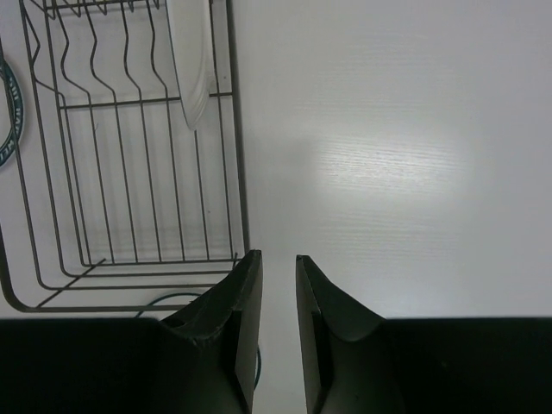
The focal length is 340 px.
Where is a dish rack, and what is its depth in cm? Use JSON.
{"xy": [134, 200], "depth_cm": 42.1}
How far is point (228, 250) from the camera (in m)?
0.422
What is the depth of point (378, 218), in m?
0.407
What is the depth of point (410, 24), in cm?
37.5
